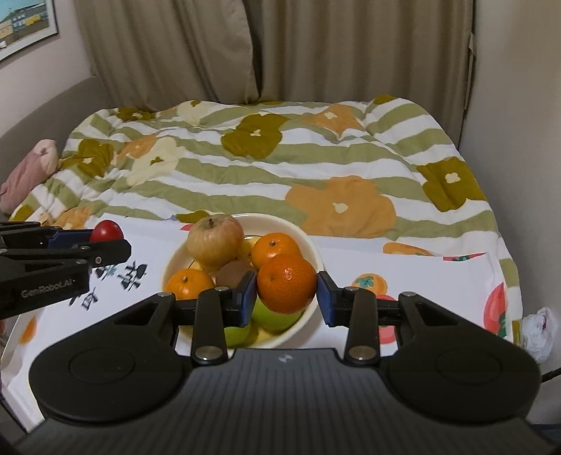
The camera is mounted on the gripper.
Question: Please report how much more distance separates the camera from the spot at (x=154, y=26) than from the striped flowered quilt at (x=281, y=168).
Answer: 18.3 centimetres

Question: Work out how far the pale apple at (x=215, y=239) is from the camera's viewpoint.
Answer: 29.7 centimetres

Question: Figure out whether the brown kiwi at (x=230, y=273) or the red fruit at (x=106, y=230) is nearer the camera.
Answer: the red fruit

